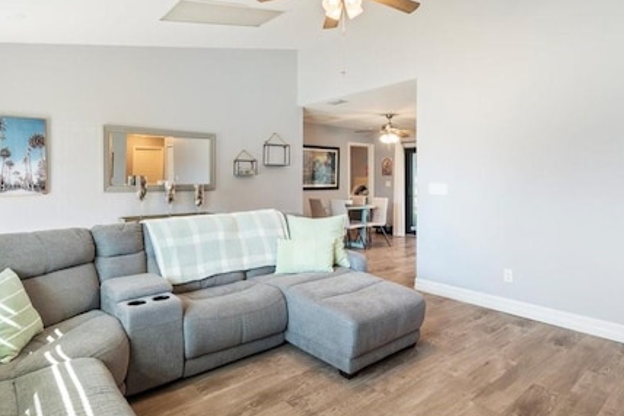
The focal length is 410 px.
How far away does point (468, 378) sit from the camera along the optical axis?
2553 millimetres

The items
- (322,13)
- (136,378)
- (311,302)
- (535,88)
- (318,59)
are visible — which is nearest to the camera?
(136,378)

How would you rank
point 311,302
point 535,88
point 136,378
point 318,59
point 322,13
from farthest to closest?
point 318,59 → point 322,13 → point 535,88 → point 311,302 → point 136,378

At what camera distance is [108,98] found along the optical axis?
456 centimetres

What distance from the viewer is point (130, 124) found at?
4722 mm

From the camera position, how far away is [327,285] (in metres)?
3.02

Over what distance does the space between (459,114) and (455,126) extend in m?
0.12

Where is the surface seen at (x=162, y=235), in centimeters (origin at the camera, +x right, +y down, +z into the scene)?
(-109, 19, 303)

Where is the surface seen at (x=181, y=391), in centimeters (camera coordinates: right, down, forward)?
(-74, 104, 240)

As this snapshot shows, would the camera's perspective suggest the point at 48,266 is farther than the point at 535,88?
No

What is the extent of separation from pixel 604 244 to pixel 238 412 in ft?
9.41

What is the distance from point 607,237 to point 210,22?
13.1 ft

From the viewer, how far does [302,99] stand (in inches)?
228

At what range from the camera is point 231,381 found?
2.51 m

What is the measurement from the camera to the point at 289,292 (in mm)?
2914

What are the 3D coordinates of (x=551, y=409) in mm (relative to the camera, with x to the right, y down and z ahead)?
(1274, 1061, 2237)

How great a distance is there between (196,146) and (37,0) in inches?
91.0

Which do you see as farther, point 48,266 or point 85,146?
point 85,146

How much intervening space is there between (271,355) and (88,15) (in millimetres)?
3219

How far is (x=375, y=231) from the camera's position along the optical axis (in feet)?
29.7

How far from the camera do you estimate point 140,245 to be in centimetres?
295

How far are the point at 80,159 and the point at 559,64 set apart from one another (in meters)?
4.70
